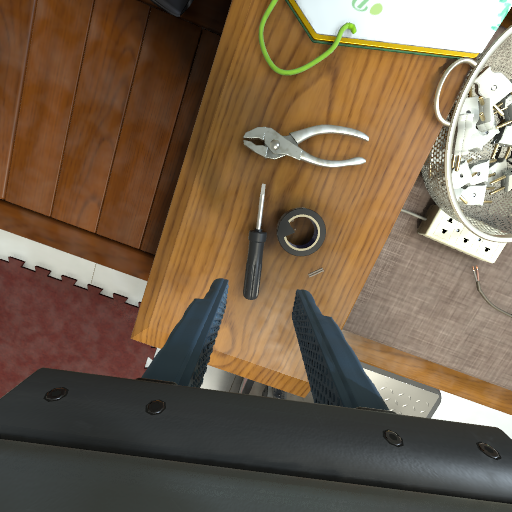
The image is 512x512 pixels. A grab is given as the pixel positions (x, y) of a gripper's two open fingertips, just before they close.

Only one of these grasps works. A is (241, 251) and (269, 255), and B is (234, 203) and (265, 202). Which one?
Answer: A

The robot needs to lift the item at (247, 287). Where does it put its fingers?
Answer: [[241, 249], [269, 254]]

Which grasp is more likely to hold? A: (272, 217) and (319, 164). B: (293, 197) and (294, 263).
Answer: B

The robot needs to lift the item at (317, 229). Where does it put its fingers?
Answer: [[277, 256], [322, 205]]

